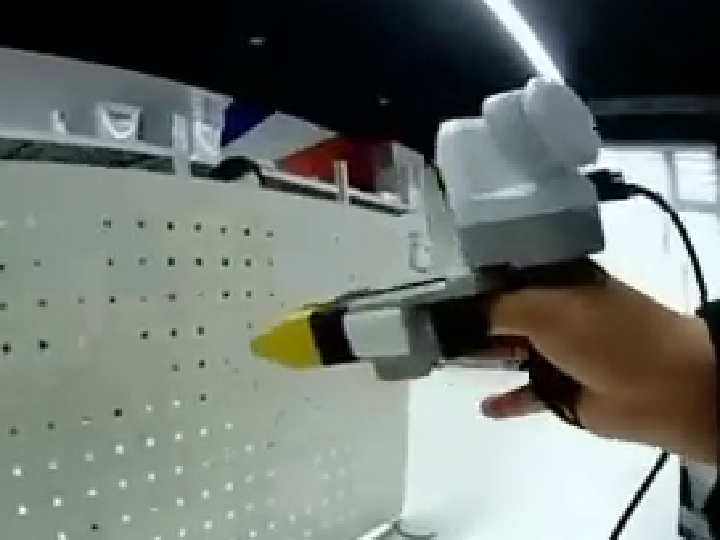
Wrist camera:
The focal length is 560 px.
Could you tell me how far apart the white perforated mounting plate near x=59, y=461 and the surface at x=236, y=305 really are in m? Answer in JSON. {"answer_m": 0.19}
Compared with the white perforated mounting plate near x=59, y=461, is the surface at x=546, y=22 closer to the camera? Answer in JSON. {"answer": false}
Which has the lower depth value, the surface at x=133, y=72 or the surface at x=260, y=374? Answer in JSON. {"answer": "surface at x=260, y=374"}
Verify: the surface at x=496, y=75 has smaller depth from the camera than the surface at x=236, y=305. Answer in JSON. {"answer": false}
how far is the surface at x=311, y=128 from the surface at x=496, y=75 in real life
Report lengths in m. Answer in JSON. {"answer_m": 1.70}
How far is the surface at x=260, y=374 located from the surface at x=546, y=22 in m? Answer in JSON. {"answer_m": 3.90}
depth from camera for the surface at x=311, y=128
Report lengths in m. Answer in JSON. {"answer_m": 4.90}
